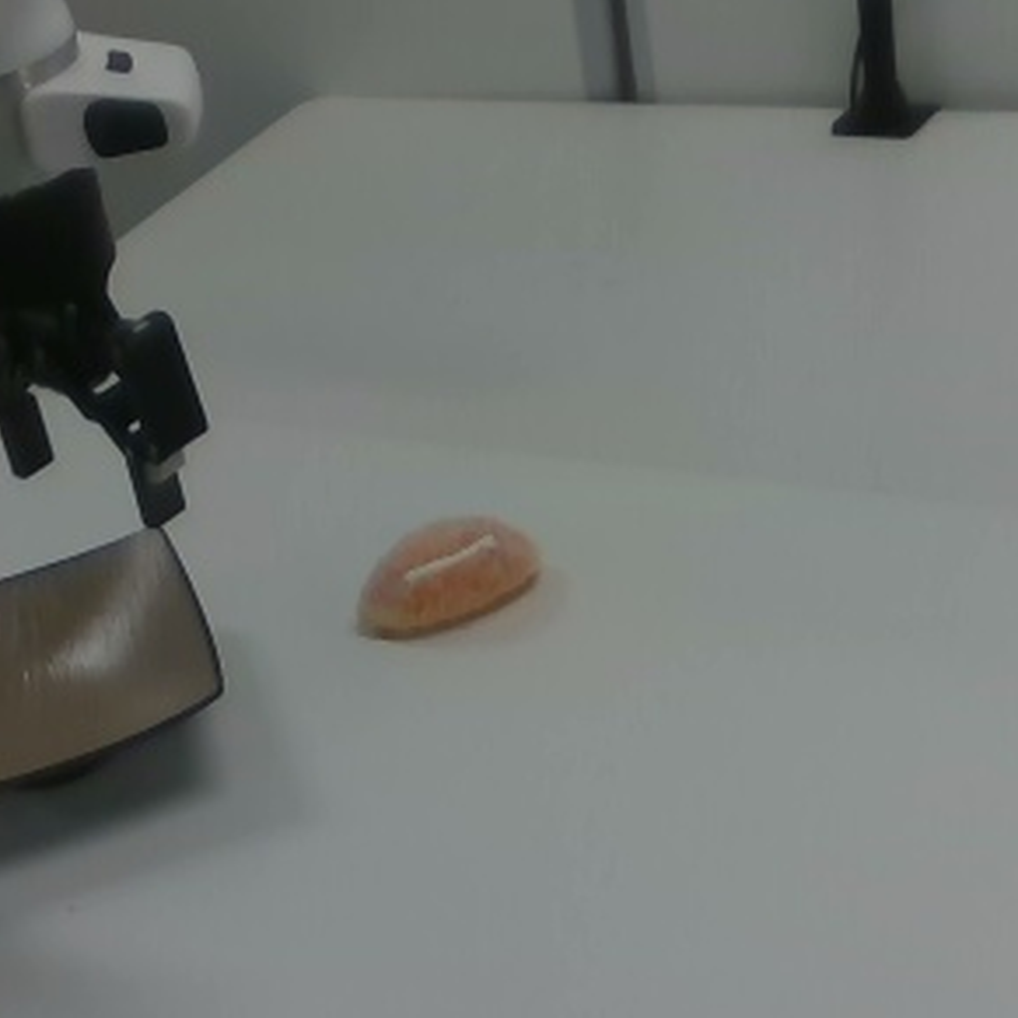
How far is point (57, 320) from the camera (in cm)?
90.5
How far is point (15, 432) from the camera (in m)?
0.993
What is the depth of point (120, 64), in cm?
86.4
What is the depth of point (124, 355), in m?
0.883
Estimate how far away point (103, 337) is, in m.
0.901
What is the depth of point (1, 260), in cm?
87.5
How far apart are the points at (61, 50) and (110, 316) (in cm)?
11.7
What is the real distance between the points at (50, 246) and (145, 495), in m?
0.121
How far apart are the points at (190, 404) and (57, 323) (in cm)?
6.6
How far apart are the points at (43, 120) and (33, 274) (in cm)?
6.9
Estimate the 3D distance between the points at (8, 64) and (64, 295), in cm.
10.3
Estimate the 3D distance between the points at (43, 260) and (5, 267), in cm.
1.6
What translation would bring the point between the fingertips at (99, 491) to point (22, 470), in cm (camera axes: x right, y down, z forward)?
-3.9, -1.0, 1.9
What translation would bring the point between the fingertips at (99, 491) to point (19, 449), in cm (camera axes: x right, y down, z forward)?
-4.0, -2.0, 1.4
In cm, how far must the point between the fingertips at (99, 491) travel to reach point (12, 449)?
4.8
